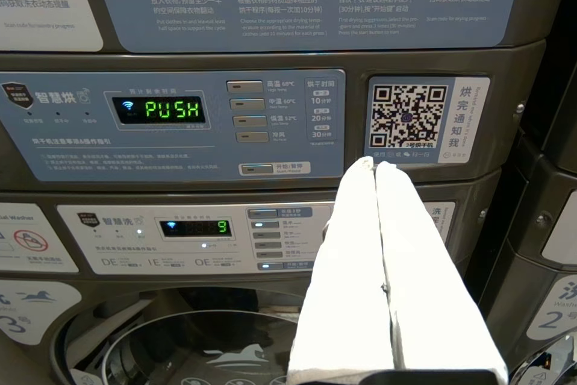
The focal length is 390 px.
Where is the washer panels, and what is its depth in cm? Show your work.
Position in the image: (158, 121)
Edge pixels: (5, 127), (343, 125)
Apparent size = √((343 - 5)² + (127 - 125)²) = 338 px
Actual size ≈ 28.9 cm
Distance from the camera = focal length · actual size / apparent size = 390 · 28.9 / 338 = 33.3 cm
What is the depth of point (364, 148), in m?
0.36
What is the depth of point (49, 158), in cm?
35.2
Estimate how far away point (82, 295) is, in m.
0.50
